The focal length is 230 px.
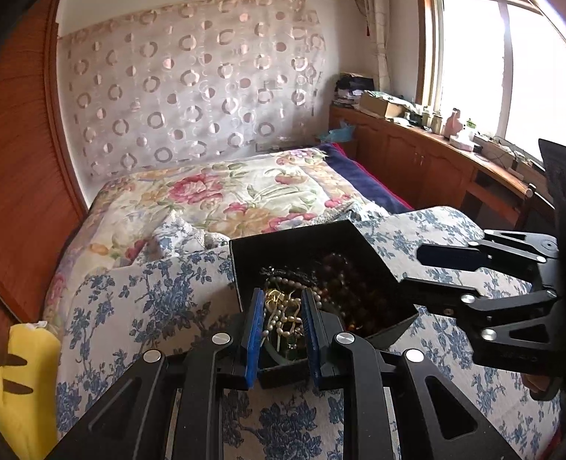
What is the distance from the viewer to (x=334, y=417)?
13.0 cm

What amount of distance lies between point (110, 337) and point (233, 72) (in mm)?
1965

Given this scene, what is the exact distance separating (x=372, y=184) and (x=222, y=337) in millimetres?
1111

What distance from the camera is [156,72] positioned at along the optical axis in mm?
1270

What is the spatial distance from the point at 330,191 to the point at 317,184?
0.255ft

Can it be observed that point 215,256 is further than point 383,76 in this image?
No

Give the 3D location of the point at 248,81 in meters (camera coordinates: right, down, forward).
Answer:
(-0.288, -1.247, 1.613)

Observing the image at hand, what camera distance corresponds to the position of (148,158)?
1659mm

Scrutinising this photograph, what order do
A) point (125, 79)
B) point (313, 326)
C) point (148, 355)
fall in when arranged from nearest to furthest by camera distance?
1. point (148, 355)
2. point (313, 326)
3. point (125, 79)

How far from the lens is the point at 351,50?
5.445ft

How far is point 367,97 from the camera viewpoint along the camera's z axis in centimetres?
153.7

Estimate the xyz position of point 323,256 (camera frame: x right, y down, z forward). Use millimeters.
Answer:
(44, 29, 246)

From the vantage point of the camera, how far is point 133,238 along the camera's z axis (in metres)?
0.714

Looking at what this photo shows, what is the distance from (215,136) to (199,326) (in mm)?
1914

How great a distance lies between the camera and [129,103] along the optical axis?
1.323 meters

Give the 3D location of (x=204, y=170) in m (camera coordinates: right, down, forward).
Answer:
(-0.425, -0.323, 1.165)

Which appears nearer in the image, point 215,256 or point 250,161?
point 215,256

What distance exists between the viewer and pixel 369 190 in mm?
1008

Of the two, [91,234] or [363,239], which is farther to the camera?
[91,234]

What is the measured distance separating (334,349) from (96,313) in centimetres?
27.4

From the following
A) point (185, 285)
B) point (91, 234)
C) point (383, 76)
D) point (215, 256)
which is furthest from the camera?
point (383, 76)

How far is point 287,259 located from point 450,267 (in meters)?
0.157

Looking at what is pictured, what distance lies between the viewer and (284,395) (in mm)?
147
